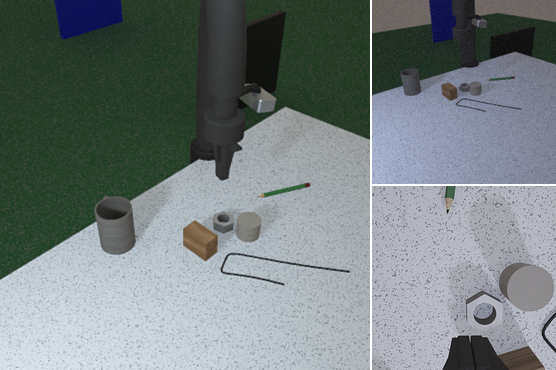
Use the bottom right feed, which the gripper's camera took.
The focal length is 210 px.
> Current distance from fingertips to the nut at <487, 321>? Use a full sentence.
Distance from the claw tips to the nut at <487, 321> is estimated at 10.1 centimetres.
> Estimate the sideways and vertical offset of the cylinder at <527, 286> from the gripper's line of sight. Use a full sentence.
The end effector points straight at the cylinder at <527, 286> after shifting 6.1 centimetres to the right and 2.8 centimetres up.
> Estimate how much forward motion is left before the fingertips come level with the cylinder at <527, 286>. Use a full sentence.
Counting only the direction the gripper points, the cylinder at <527, 286> is ahead of the jaw tips by 6.9 centimetres.
